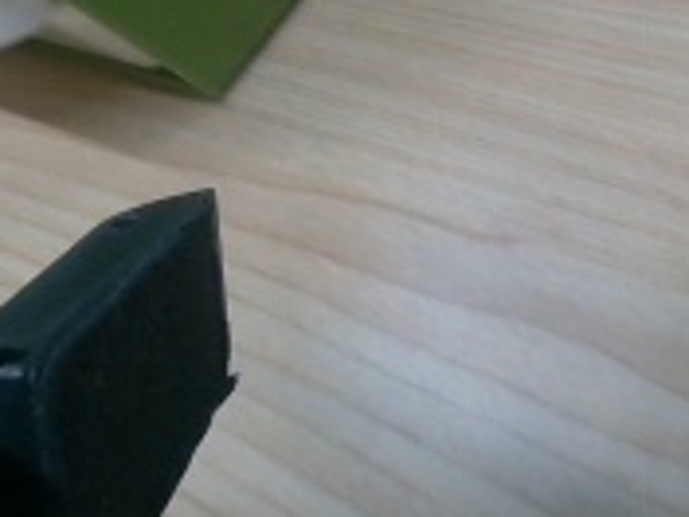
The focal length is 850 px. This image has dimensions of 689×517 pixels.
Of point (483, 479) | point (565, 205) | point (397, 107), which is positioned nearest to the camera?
point (483, 479)

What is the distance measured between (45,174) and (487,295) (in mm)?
105

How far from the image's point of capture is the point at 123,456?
0.071 metres

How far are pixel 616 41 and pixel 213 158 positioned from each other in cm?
9.5

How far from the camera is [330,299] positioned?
0.540ft

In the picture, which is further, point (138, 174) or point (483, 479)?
point (138, 174)

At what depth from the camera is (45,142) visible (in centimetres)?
20.6

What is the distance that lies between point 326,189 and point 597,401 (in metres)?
0.072

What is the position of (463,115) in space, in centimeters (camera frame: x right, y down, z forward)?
(2.7, -3.1, 18.4)

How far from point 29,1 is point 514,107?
9.6 cm

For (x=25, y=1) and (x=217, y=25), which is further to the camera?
(x=217, y=25)

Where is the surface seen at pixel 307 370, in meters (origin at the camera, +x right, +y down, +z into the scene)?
(-0.006, 0.020, 0.157)

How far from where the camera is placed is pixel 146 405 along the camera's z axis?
7.4 cm

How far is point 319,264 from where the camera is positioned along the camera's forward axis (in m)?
0.170

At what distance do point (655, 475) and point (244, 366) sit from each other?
75 millimetres

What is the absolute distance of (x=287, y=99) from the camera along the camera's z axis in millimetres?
198

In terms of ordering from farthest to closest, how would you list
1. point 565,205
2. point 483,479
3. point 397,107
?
point 397,107 → point 565,205 → point 483,479

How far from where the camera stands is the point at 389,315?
0.525 feet

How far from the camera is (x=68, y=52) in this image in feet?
0.733

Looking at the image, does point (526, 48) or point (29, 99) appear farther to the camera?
point (29, 99)

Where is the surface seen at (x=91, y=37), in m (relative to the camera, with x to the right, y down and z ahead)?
(-0.049, -0.044, 0.174)

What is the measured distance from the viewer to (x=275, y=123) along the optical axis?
19.4cm
